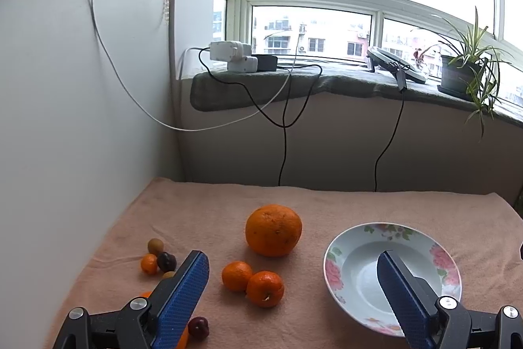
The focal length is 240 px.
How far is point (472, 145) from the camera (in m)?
0.548
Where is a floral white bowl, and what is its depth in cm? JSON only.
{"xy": [353, 251], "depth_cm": 30.4}
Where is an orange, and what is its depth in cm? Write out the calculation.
Pixel: (274, 228)
Edge pixels: (245, 230), (301, 230)
Apparent span = 301 − 245 = 56 px
Physical span ≈ 7.2 cm
Depth = focal length × physical span / apparent span = 240 × 7.2 / 56 = 30.9 cm
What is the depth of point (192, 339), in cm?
20.1
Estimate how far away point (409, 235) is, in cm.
31.6
